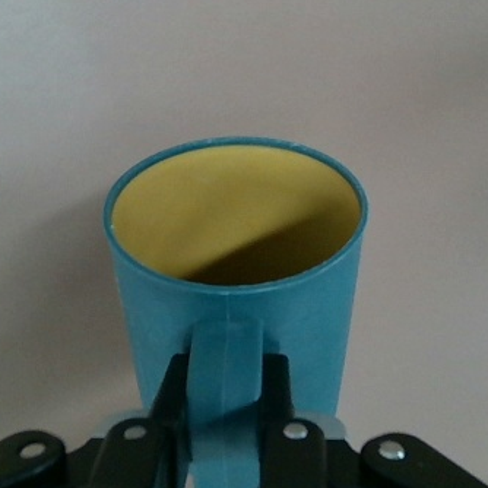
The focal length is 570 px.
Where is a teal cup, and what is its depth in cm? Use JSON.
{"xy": [234, 233], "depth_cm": 20.5}
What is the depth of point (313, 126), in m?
0.47
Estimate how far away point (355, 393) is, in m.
0.52
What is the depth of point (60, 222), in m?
0.39
